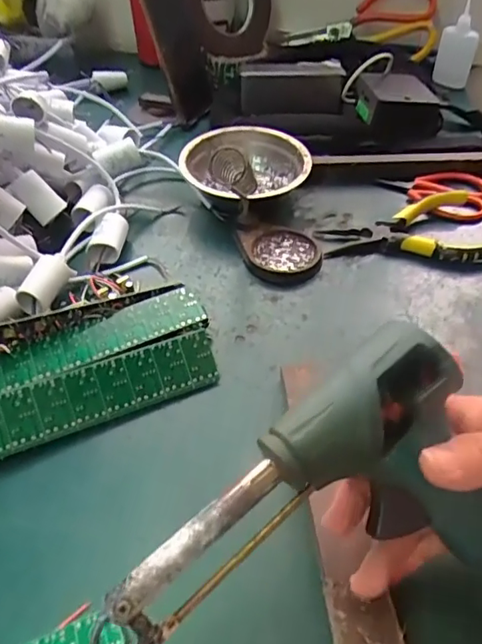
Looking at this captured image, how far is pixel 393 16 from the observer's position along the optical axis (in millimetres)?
584

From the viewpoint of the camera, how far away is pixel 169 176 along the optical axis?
1.790 ft

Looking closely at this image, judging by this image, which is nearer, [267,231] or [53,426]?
[53,426]

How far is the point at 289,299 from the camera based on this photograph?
428mm

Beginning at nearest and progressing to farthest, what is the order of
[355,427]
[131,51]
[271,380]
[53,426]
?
[355,427]
[53,426]
[271,380]
[131,51]

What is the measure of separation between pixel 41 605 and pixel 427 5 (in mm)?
650

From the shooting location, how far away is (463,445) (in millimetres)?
220

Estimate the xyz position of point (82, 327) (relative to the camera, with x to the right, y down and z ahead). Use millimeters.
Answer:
(-113, 4, 369)

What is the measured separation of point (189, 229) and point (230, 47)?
26.3 cm

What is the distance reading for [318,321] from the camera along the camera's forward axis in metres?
0.410

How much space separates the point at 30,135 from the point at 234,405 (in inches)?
11.46

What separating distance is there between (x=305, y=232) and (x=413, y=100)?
191mm

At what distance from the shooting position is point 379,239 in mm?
459

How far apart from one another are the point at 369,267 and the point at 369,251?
0.019 meters

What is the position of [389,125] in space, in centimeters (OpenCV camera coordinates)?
(15.6, -20.6, 54.2)

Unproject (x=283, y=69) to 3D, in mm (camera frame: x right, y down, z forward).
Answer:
(46, -277, 565)

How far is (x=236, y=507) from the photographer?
0.208m

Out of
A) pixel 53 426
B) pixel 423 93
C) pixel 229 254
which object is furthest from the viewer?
pixel 423 93

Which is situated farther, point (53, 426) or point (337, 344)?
point (337, 344)

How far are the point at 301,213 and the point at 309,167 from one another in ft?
0.150

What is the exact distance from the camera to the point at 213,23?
615 millimetres

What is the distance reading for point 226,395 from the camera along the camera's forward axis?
368 millimetres

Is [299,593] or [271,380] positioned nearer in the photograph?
[299,593]
